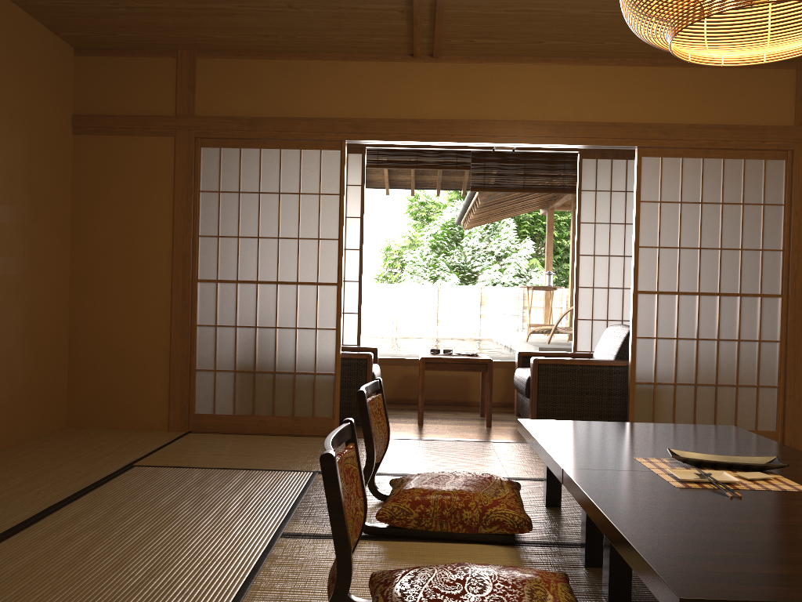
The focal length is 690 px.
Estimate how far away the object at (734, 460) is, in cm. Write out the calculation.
Opposite edges: (671, 456), (787, 466)
Actual size ≈ 38.7 cm
Size in the image = √((787 - 671)² + (466 - 456)²) = 116 px
Distance = focal length · actual size / size in the image = 690 · 38.7 / 116 = 230.2 cm
